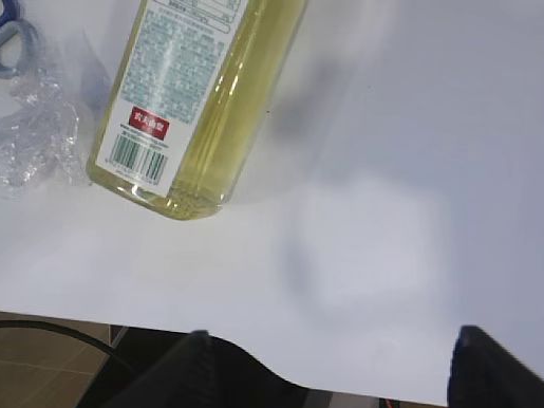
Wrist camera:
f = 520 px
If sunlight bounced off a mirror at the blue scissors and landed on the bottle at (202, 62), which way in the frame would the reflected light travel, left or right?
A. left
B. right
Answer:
B.
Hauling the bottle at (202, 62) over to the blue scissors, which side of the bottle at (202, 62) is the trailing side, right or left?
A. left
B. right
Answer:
B.
